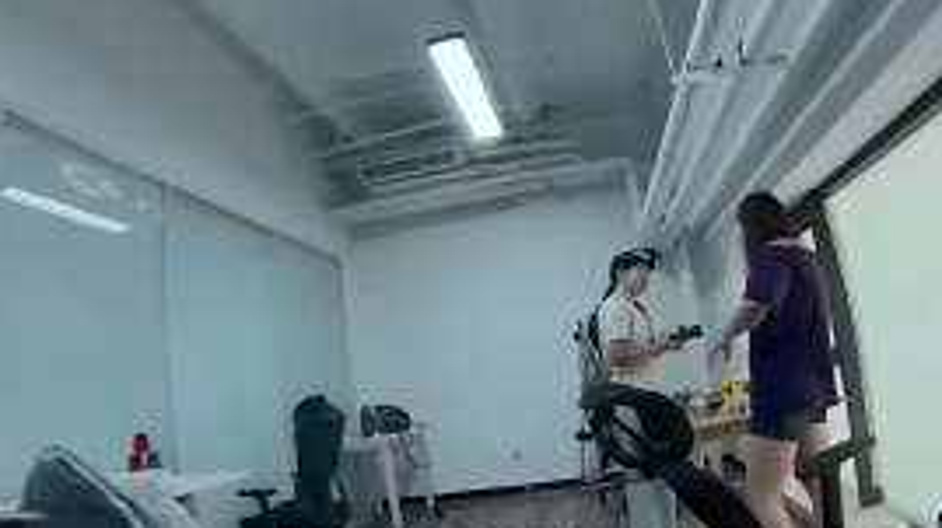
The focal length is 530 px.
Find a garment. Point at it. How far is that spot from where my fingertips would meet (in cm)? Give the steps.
Where the fingertips would meet: at (517, 527), depth ≈ 10.7 cm
Garment: at (789, 354), depth ≈ 183.6 cm
Ahead = object depth − fingertip depth = 183.6 − 10.7 = 172.9 cm
Right of the fingertips ≈ 88.9 cm
Down from the fingertips ≈ 22.5 cm
Straight-line distance = √(ahead² + right² + down²) = √(172.9² + 88.9² + 22.5²) = 195.7 cm
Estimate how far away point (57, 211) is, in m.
1.88
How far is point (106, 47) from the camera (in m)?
2.18
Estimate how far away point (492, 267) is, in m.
4.86
